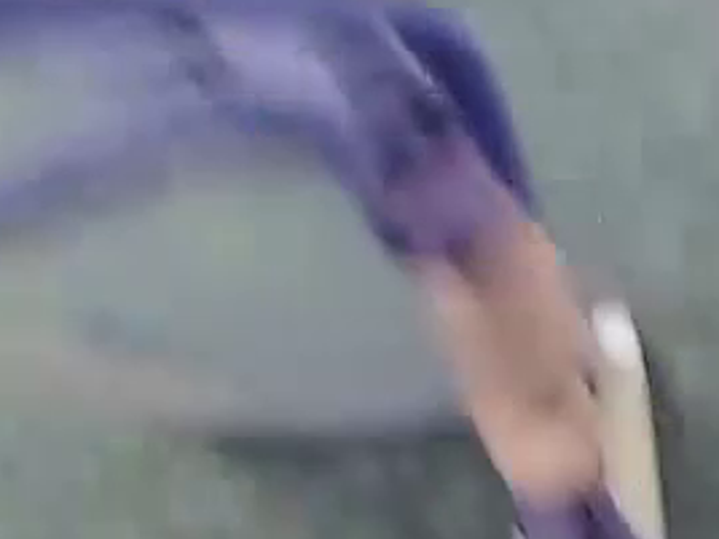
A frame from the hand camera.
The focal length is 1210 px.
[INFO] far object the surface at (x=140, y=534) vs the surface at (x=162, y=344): The surface at (x=162, y=344).
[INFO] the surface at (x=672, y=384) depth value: 12.2 in.
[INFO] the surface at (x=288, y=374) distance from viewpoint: 13.6 in.
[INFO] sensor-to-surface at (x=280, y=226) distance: 15.5 in.
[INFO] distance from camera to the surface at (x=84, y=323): 15.0 in.
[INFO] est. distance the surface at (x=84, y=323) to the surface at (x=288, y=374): 2.9 in.
